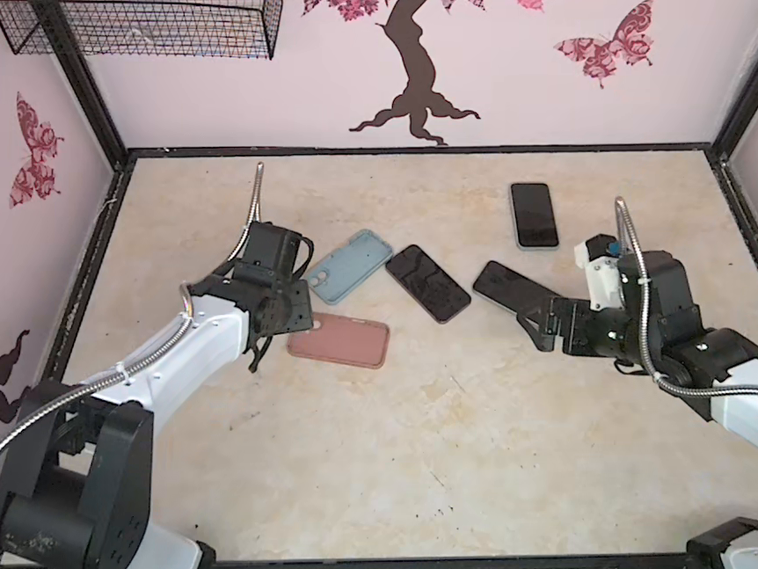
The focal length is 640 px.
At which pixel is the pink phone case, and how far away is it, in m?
(534, 223), 1.140 m
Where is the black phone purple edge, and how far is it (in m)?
(440, 303), 1.001 m
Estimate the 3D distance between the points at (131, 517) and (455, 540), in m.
0.470
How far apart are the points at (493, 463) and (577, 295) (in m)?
0.314
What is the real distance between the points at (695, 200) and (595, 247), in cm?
49.3
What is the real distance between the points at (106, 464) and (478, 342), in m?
0.636
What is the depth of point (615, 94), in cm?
120.0
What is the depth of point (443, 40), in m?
1.117
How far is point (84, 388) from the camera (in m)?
0.460
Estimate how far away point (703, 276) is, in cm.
106.0
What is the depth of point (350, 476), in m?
0.854
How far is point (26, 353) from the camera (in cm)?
96.9
